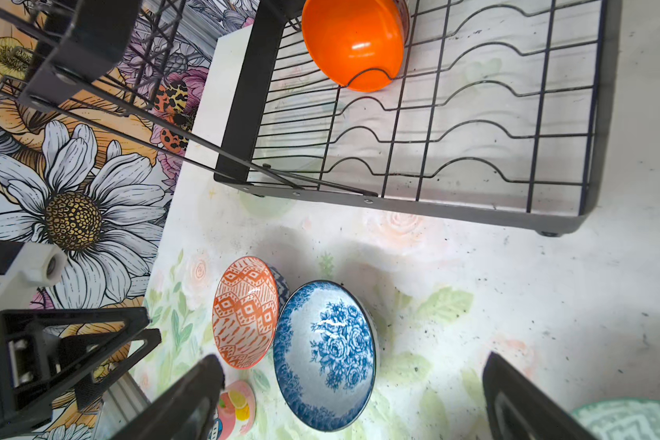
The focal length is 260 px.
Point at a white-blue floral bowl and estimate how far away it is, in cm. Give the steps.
Pixel: (325, 345)
Edges: (274, 359), (376, 352)
Apparent span = sqrt((376 - 274)^2 + (359 - 352)^2) = 102 px
Actual span ≈ 10.3 cm
Depth = focal length * actual span / apparent span = 260 * 10.3 / 102 = 26.3 cm
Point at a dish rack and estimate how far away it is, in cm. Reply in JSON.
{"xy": [478, 141], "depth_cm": 25.1}
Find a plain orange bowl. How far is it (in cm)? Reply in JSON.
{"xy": [351, 17], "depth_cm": 26.9}
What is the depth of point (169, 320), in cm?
49.1
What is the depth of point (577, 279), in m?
0.200
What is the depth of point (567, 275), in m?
0.204
